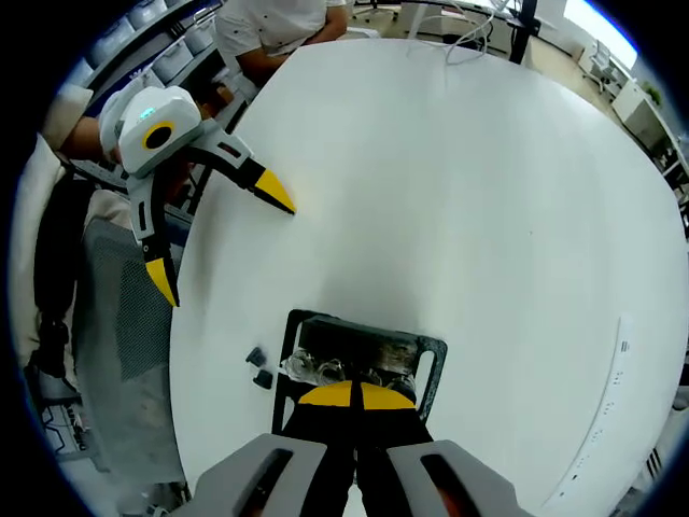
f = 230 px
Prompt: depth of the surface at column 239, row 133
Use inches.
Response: 10.1 inches.

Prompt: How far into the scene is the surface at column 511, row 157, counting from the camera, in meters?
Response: 0.184 meters.

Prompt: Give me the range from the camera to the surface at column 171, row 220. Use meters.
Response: 0.298 meters.

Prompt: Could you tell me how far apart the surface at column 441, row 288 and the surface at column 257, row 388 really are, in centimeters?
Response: 19.5 centimeters.

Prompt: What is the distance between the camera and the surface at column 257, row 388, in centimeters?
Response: 18.9 centimeters.

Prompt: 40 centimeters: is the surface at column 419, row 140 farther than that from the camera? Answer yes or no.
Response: No.

